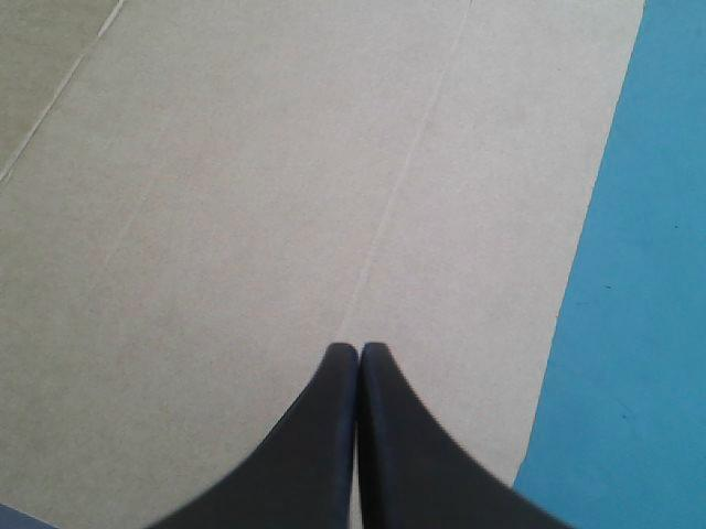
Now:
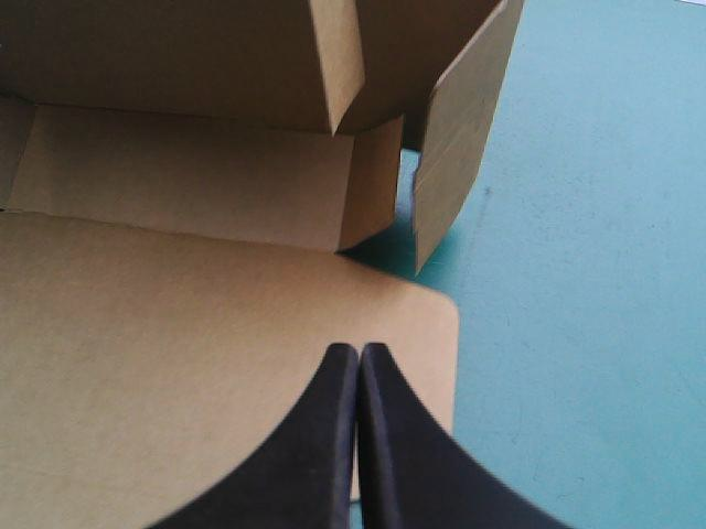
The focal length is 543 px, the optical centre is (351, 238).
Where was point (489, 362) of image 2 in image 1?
[524, 154]
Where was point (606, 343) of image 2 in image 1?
[670, 141]
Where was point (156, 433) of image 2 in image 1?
[111, 205]
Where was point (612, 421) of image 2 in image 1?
[661, 231]
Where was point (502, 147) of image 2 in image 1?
out of view
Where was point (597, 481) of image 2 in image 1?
[632, 294]
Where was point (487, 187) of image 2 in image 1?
out of view
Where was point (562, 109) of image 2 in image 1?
out of view
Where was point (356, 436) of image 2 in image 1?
on the gripper
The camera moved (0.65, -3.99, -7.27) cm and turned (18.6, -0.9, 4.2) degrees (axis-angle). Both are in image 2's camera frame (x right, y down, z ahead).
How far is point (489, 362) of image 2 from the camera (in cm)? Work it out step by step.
Same point in image 1: (524, 154)
Lens distortion: small
With the camera's turn undone = (524, 154) rotated by (-18.6, 0.9, -4.2) degrees = (533, 319)
Disparity in x = 533 - 489 = 44 px
Pixels from centre = 533 - 351 = 182 px
Depth = (focal length * move right - pixels from centre * move ahead) / disparity = (543 * 0.65 - 182 * (-7.27)) / 44 = (352.95 - (-1323.14)) / 44 = 1676.09 / 44 = 38.1 cm
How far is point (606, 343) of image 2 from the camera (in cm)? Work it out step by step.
Same point in image 1: (670, 141)
Lens distortion: small
With the camera's turn undone = (670, 141) rotated by (-18.6, 0.9, -4.2) degrees = (676, 295)
Disparity in x = 676 - 606 = 70 px
Pixels from centre = 676 - 351 = 325 px
Depth = (focal length * move right - pixels from centre * move ahead) / disparity = (543 * 0.65 - 325 * (-7.27)) / 70 = (352.95 - (-2362.75)) / 70 = 2715.7 / 70 = 38.8 cm
